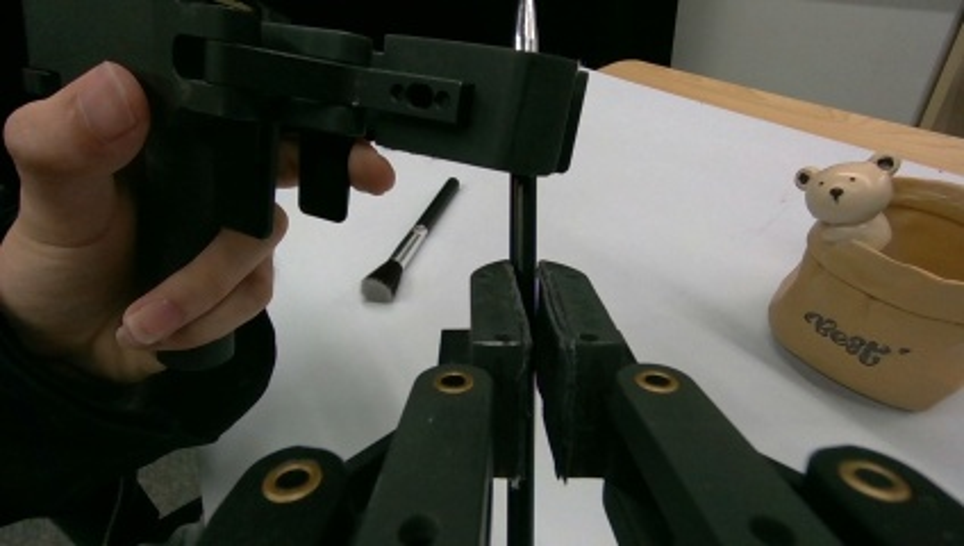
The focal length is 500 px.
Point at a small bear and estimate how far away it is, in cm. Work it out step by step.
Position in the image: (849, 187)
Edge pixels: (839, 239), (849, 162)
Size in the image = sqrt((849 - 839)**2 + (239 - 162)**2) = 78 px
Physical size ~ 3.0 cm
Depth = focal length * physical size / size in the image = 500 * 3.0 / 78 = 19.2 cm
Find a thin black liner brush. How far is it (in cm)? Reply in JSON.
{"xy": [380, 285], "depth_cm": 32.9}
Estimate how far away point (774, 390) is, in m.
0.237
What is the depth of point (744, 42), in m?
1.405
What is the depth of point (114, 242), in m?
0.143
